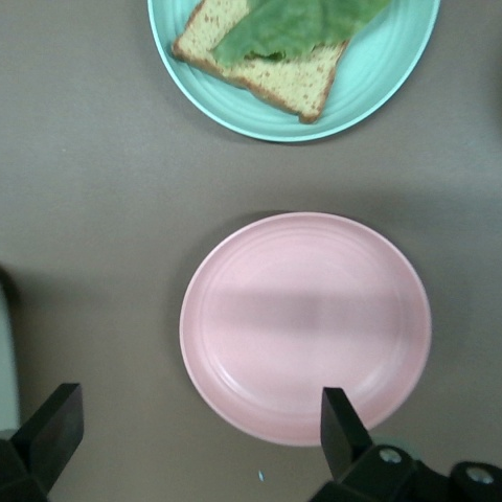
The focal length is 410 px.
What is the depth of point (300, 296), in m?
0.34
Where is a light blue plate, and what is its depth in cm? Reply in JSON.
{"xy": [384, 52], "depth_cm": 29.0}
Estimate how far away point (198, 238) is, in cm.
34.0
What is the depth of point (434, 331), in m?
0.34
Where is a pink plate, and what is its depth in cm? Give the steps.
Position in the image: (304, 303)
Opposite edges: (186, 365), (422, 289)
Span in pixels = √((422 - 186)² + (365 - 289)²) = 248 px
Real span ≈ 20.3 cm
Distance = focal length × real span / span in pixels = 410 × 20.3 / 248 = 33.6 cm
